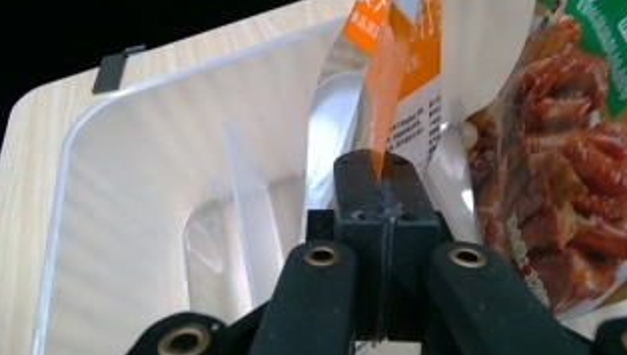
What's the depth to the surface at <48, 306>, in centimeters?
Approximately 14.8 cm.

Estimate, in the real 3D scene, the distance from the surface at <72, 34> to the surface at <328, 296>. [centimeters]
Approximately 95.3 cm.

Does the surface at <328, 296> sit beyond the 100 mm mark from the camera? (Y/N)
N.

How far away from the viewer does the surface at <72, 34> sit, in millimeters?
Approximately 837 mm.

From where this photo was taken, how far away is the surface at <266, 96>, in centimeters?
Approximately 22.2 cm.

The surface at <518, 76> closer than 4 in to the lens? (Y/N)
N.

